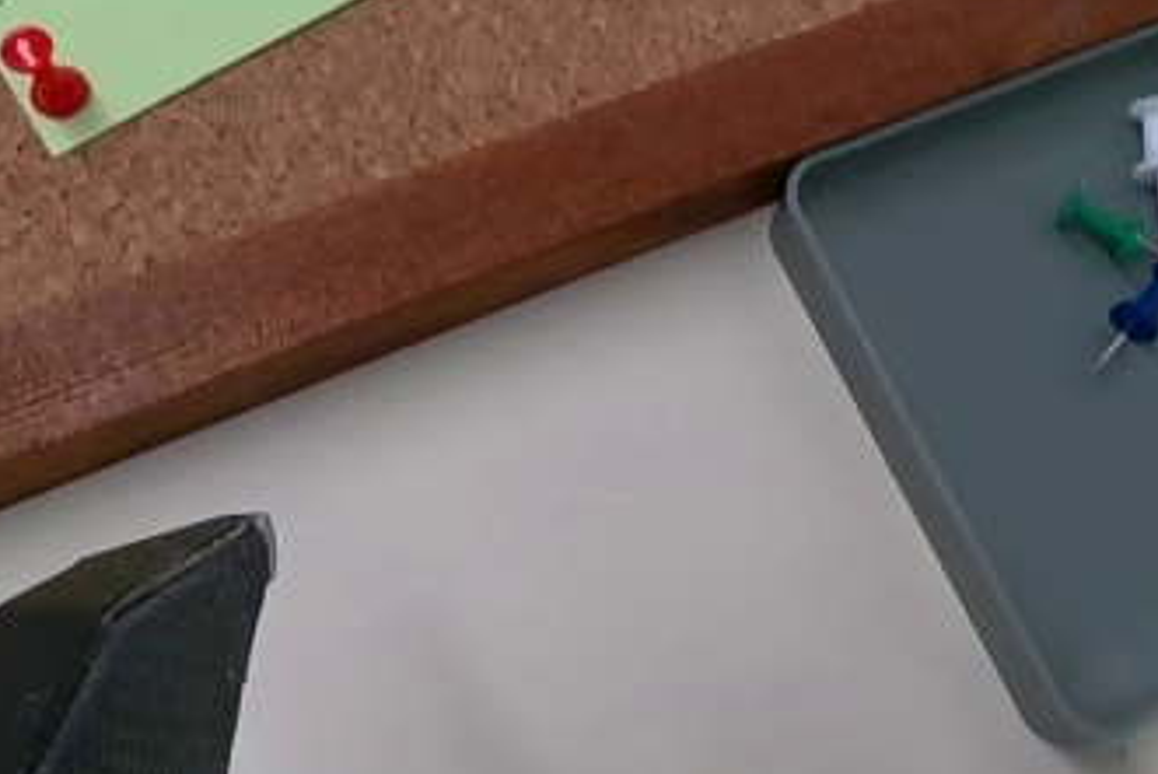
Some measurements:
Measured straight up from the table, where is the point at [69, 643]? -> About 10.0 cm
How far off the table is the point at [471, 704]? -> About 0.0 cm
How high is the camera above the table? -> About 17.5 cm
